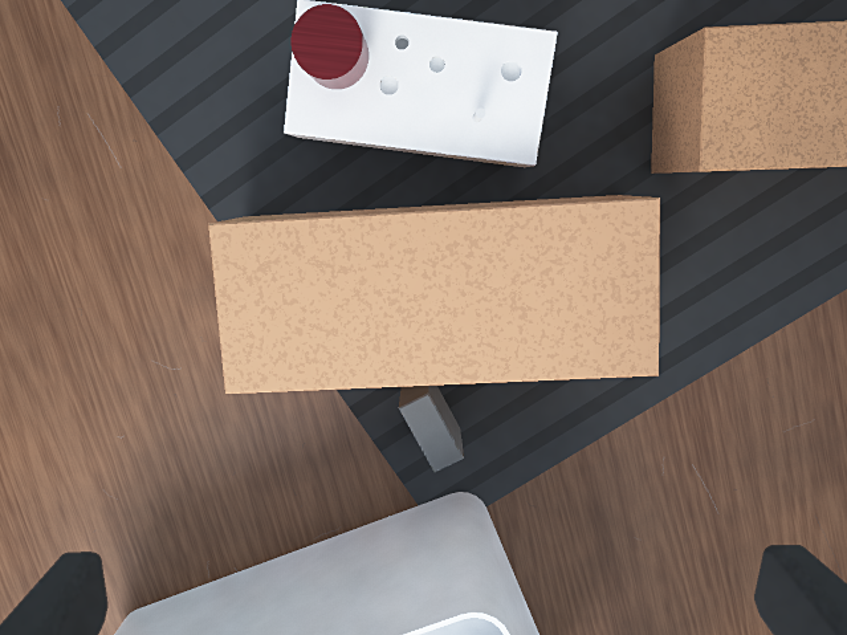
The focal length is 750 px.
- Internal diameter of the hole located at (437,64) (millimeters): 8 mm
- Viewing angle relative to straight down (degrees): 10 deg
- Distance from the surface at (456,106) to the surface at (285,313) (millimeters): 133 mm
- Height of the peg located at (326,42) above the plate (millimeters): 37 mm
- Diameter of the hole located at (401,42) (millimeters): 7 mm
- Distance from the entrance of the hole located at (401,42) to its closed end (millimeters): 9 mm
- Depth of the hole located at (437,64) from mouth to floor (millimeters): 4 mm
